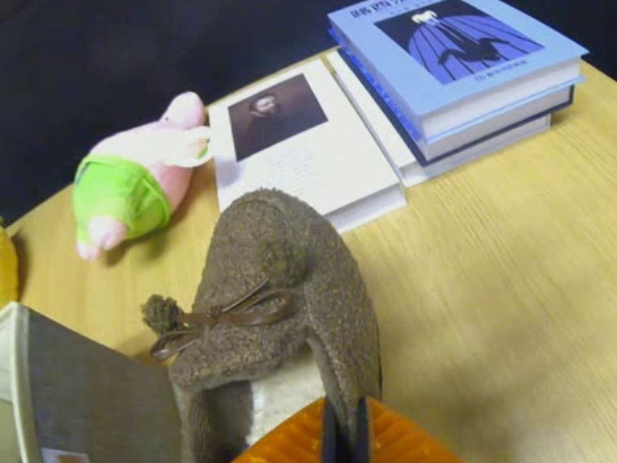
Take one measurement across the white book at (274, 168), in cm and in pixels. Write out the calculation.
True size ~ 16.2 cm
Edge pixels: (217, 194), (367, 128)
Size in the image = sqrt((367 - 217)**2 + (194 - 128)**2) = 164 px
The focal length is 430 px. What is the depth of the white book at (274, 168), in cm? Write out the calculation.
Depth = focal length * true size / size in the image = 430 * 16.2 / 164 = 42.5 cm
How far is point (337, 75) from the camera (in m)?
0.486
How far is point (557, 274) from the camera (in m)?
0.294
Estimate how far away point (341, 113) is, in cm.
42.9
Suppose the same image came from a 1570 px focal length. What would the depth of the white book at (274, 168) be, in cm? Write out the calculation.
Depth = focal length * true size / size in the image = 1570 * 16.2 / 164 = 155.1 cm
